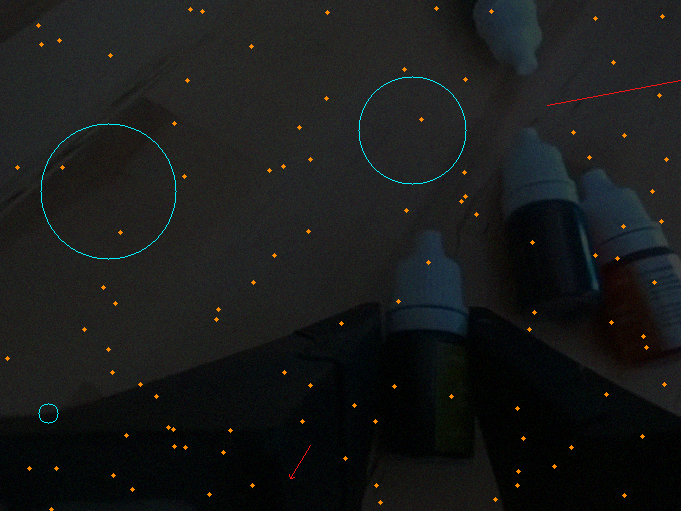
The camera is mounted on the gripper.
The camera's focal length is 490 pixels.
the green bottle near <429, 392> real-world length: 45 millimetres
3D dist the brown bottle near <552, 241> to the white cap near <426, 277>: 28 millimetres
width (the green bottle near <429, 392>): 15 millimetres
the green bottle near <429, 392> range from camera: 86 millimetres
